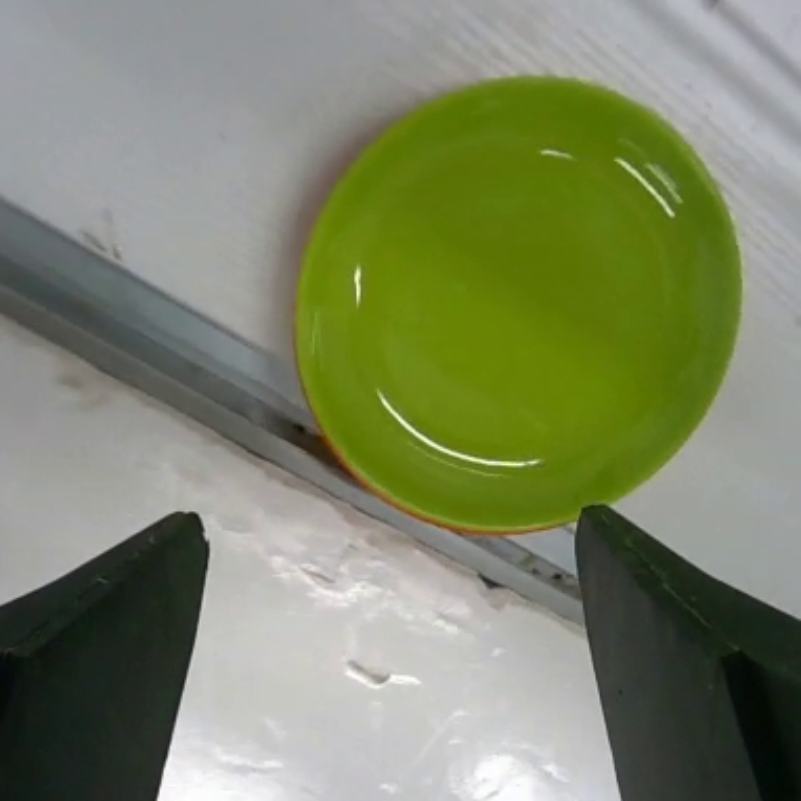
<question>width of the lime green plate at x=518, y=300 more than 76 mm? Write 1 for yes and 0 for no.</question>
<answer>1</answer>
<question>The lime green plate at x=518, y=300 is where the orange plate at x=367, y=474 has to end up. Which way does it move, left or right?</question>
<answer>right</answer>
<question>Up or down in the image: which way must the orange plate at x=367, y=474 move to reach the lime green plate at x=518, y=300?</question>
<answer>up</answer>
